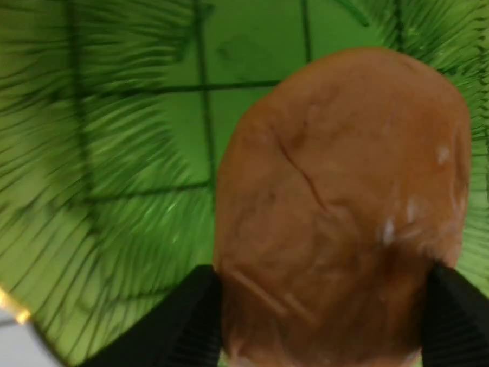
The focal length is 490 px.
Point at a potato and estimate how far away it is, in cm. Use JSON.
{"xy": [343, 169], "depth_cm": 10.0}
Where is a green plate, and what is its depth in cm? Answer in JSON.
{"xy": [99, 142], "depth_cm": 18.7}
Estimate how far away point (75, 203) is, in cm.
18.0
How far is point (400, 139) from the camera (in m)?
0.10
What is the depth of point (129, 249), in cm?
19.0
